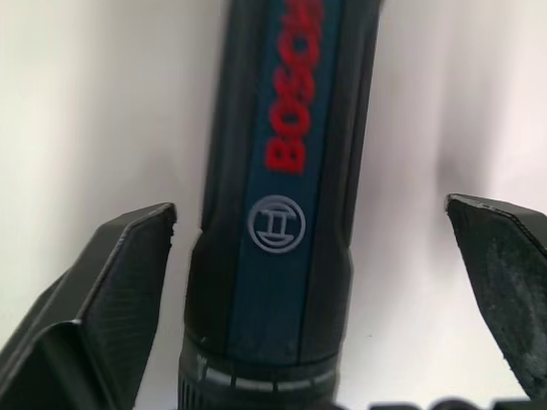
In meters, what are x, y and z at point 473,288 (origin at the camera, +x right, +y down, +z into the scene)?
(0.046, 0.019, 0.088)

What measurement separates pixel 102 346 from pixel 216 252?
0.084 ft

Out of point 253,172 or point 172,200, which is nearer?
point 253,172

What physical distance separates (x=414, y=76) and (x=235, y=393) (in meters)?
0.088

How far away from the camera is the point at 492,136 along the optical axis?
104mm

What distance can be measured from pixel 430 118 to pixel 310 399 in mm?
76

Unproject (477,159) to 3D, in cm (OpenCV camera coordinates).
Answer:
(5.6, -1.2, 10.5)

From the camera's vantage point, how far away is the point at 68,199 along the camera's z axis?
0.106 metres

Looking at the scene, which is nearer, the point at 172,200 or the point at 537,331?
the point at 537,331

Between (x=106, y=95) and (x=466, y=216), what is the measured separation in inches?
3.69

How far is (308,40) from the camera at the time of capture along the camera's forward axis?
0.073 m

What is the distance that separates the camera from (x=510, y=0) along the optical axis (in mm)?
100

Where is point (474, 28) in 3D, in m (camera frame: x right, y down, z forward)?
(0.054, -0.047, 0.101)

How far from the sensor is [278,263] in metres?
0.079

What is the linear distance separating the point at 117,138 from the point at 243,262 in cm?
5.2

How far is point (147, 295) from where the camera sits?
0.081 m

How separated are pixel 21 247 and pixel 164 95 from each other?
57 mm

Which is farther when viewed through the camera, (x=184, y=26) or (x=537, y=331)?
(x=184, y=26)

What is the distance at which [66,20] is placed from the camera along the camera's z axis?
99mm

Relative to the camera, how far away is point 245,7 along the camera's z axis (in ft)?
0.245

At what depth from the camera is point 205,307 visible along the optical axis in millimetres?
81
